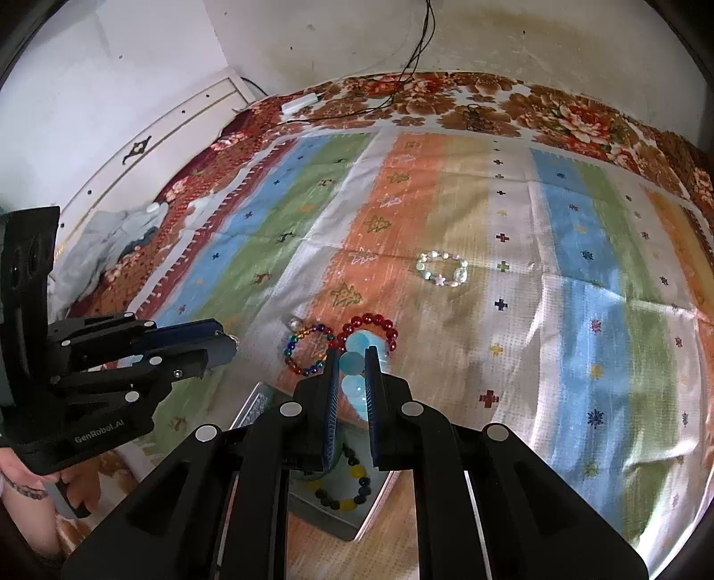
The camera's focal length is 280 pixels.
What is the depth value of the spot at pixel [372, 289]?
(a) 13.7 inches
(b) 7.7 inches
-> a
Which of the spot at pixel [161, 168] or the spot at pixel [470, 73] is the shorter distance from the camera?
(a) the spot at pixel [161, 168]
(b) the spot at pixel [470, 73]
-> b
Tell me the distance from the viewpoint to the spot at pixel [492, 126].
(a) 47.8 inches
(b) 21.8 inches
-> b
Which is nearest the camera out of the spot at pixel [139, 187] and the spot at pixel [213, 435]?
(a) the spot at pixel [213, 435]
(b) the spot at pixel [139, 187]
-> a
